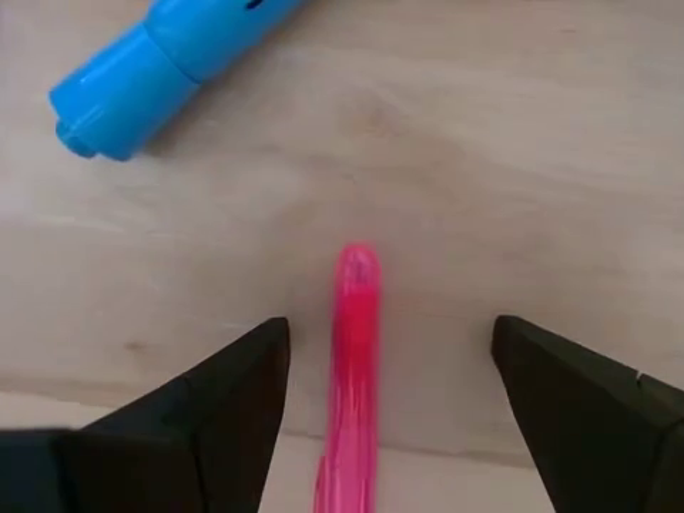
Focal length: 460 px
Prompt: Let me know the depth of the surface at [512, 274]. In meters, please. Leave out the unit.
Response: 0.101

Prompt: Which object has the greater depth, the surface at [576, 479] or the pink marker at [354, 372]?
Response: pink marker at [354, 372]

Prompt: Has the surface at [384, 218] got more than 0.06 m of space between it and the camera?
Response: Yes.

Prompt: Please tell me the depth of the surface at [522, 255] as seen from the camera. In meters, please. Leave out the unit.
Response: 0.100

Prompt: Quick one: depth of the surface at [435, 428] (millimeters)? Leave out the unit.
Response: 111

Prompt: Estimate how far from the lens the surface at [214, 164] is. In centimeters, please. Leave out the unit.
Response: 10.1

